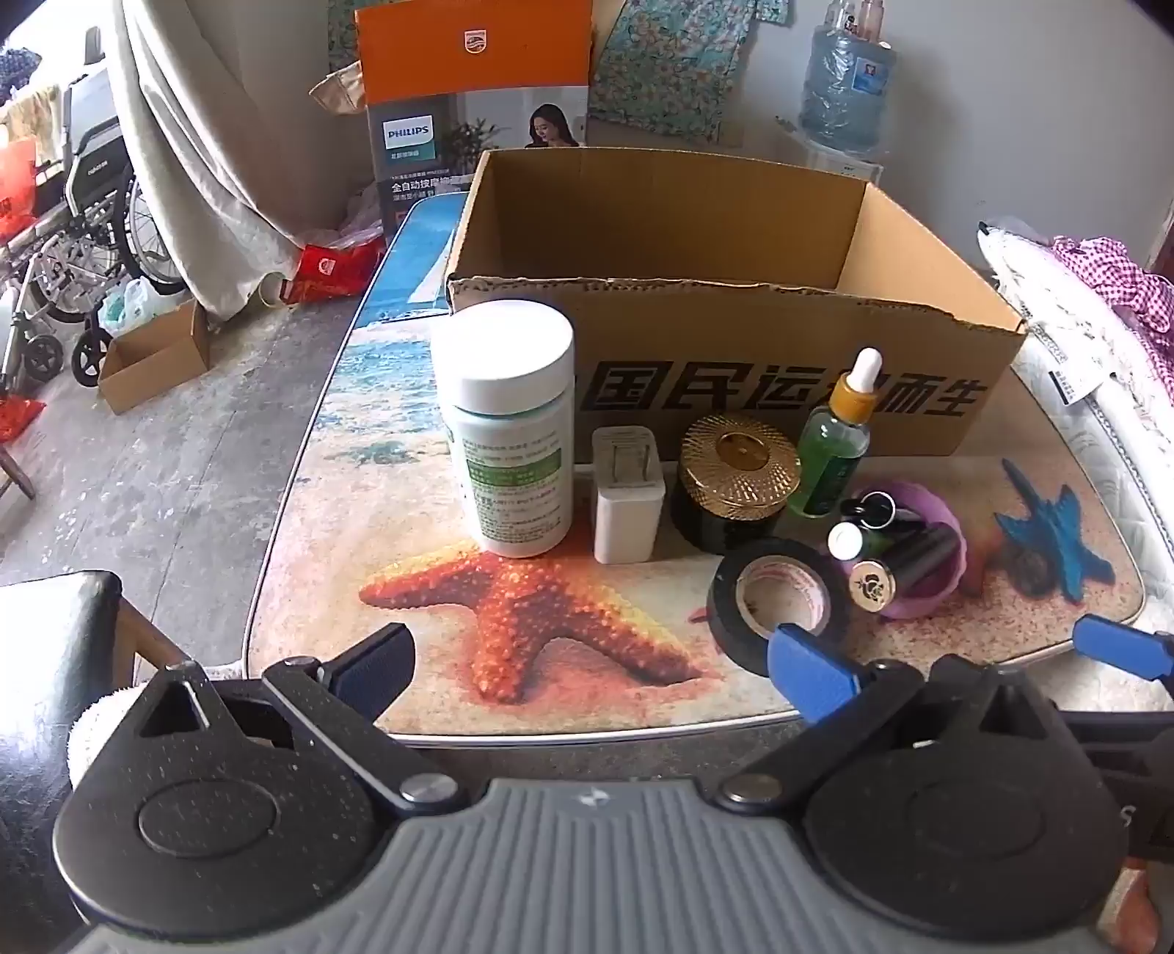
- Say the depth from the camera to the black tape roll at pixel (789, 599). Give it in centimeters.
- Approximately 25.3 cm.
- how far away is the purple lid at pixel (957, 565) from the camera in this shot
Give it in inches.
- Around 9.4 in.
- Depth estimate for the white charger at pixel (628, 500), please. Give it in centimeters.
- 22.8 cm from the camera.
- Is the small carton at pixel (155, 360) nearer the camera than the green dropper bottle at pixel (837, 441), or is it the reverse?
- The green dropper bottle is the nearer one.
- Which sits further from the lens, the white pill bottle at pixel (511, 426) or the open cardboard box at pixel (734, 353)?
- The open cardboard box is further away.
